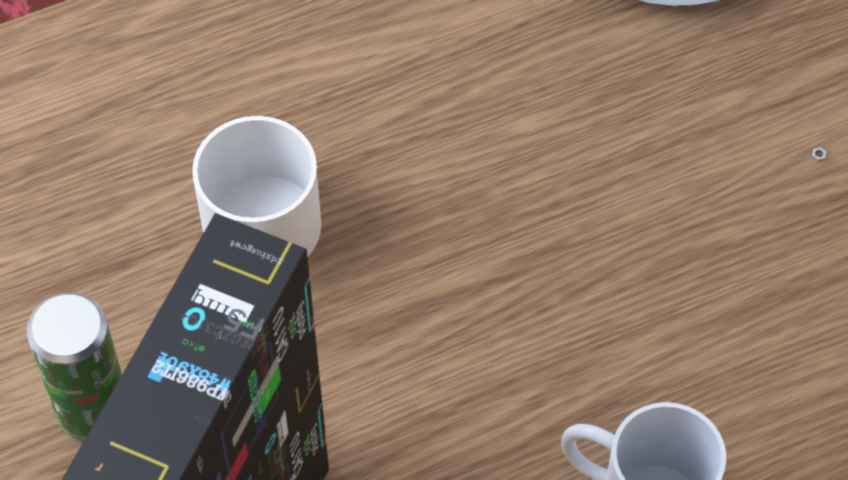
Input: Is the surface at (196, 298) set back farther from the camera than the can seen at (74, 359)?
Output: No.
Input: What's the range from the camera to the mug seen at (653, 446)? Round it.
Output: Its depth is about 1.5 metres.
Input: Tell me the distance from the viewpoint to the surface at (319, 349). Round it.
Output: It's roughly 1.6 metres from the lens.
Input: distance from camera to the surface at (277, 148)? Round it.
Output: Close to 1.6 metres.
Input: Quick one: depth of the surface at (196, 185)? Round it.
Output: Depth: 1.5 metres.
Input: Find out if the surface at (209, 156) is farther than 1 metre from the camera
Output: Yes.
